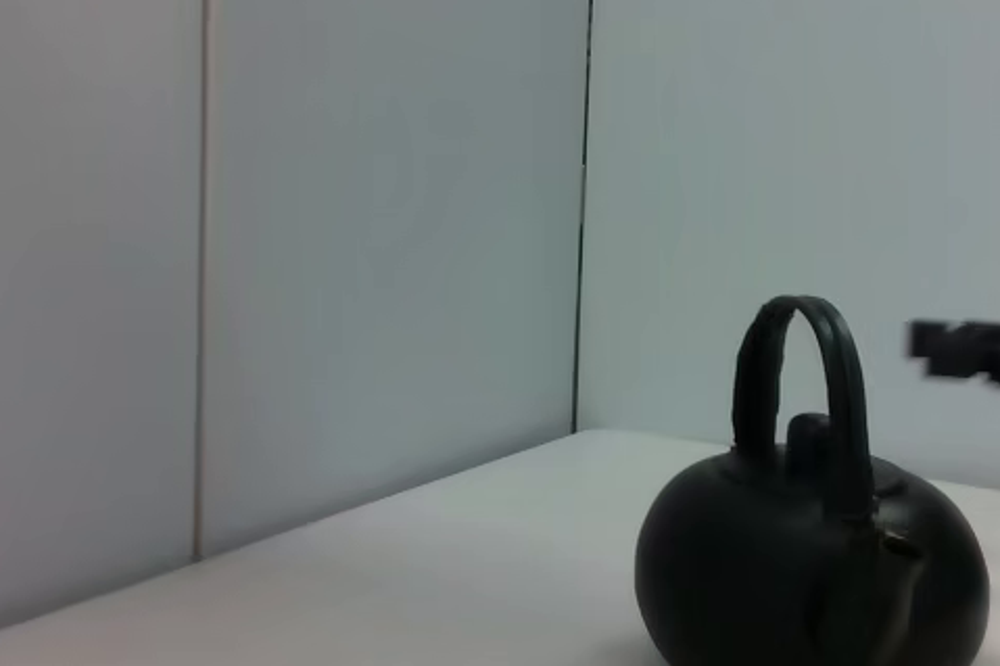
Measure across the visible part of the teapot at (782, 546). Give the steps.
Actual size ≈ 11.7 cm
Edge pixels: (647, 629), (905, 471)
Apparent size = √((905 − 647)² + (629 − 471)²) = 303 px
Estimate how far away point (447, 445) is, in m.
0.842
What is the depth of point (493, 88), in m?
0.858
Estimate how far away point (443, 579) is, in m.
0.631
